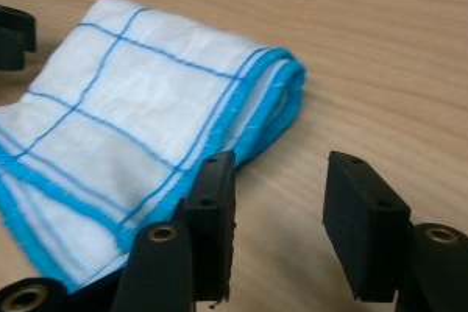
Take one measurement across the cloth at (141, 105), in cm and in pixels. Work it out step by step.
Physical span ~ 13.1 cm
Edges: (2, 218), (229, 34)
Span in the image = sqrt((229 - 2)**2 + (218 - 34)**2) = 292 px
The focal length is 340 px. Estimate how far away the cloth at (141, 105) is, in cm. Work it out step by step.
Depth = focal length * physical span / span in the image = 340 * 13.1 / 292 = 15.3 cm
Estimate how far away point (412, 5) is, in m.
0.192
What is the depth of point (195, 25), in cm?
17.0
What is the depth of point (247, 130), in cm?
14.3
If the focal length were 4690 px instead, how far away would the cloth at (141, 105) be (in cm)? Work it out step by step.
Depth = focal length * physical span / span in the image = 4690 * 13.1 / 292 = 210.4 cm
